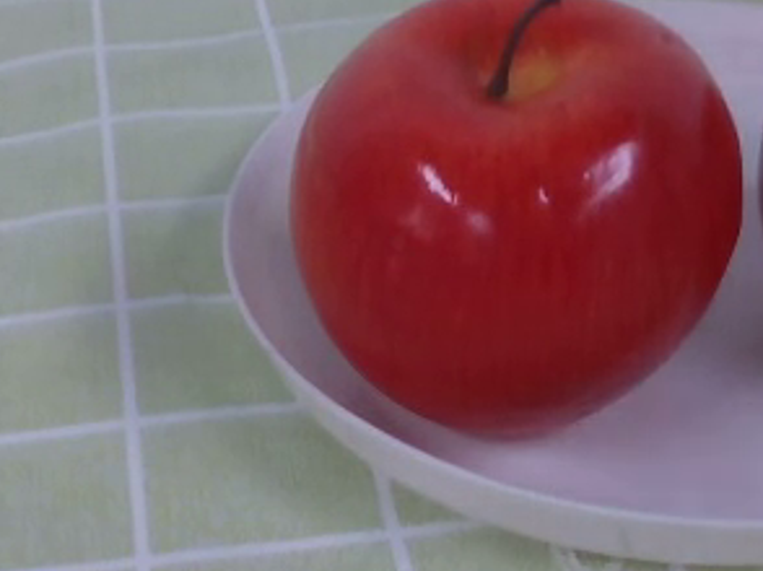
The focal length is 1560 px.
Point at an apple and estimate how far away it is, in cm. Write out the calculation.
Pixel: (520, 162)
Edges: (352, 362), (677, 37)
Size in the image = √((677 - 352)² + (362 - 37)²) = 460 px
Actual size ≈ 8.1 cm
Depth = focal length × actual size / size in the image = 1560 × 8.1 / 460 = 27.5 cm
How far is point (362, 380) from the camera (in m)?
0.321
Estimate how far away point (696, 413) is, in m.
0.311
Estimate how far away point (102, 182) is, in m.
0.397
